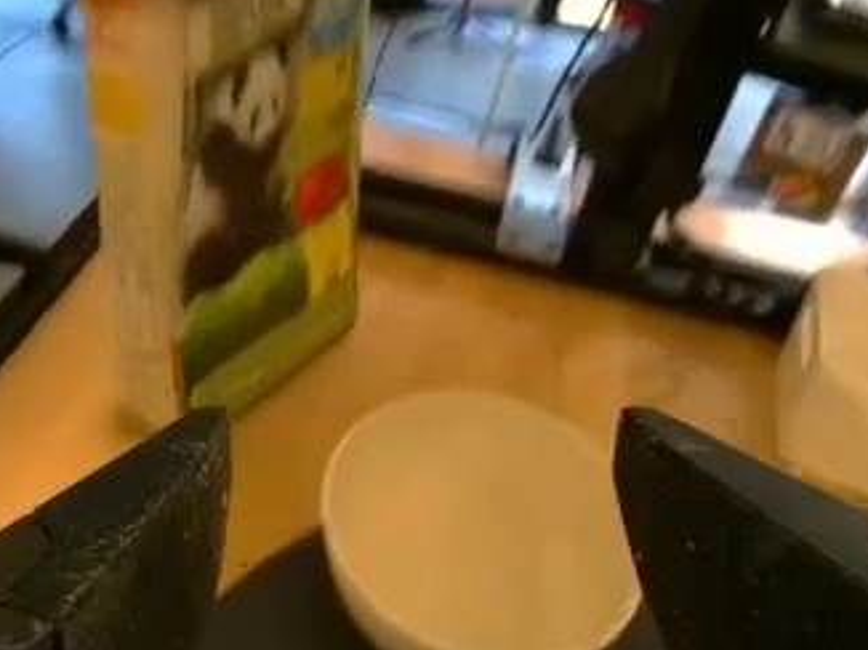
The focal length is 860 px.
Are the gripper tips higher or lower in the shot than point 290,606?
higher
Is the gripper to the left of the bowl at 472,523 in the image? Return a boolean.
true
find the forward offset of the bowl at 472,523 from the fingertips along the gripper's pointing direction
approximately 26.0 centimeters
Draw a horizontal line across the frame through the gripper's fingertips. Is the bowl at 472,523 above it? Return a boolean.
false
